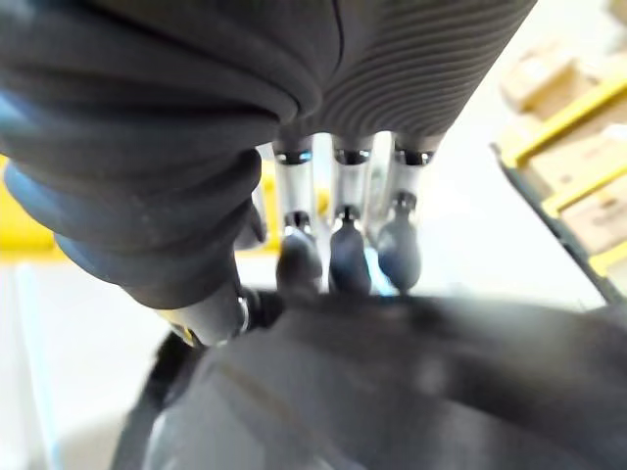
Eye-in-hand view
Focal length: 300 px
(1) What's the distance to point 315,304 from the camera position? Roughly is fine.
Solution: That's 119 mm.
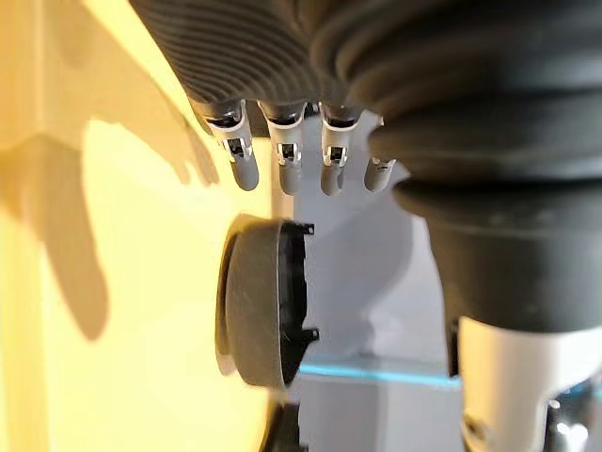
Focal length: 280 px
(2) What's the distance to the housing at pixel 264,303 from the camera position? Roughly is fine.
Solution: That's 206 mm.
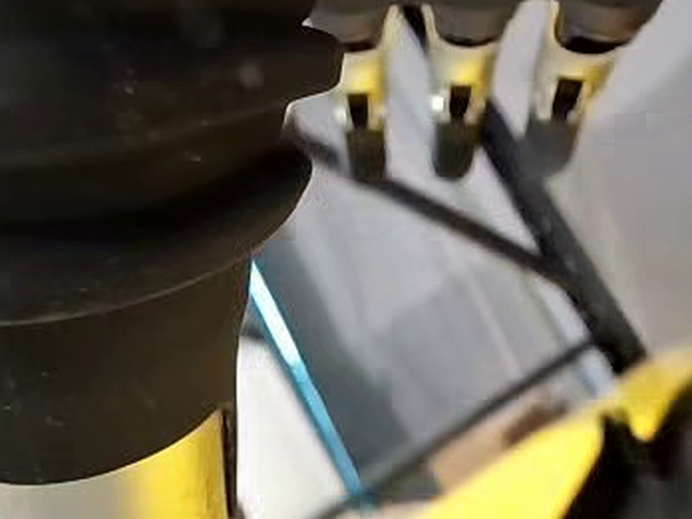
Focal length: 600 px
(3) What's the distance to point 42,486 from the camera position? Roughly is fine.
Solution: That's 89 mm.
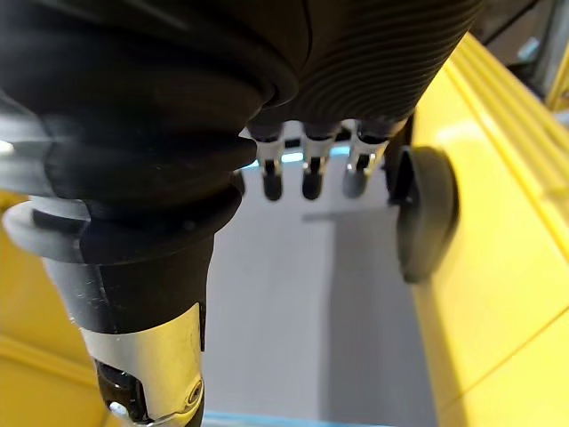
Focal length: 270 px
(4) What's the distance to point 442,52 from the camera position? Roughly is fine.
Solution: That's 74 mm.
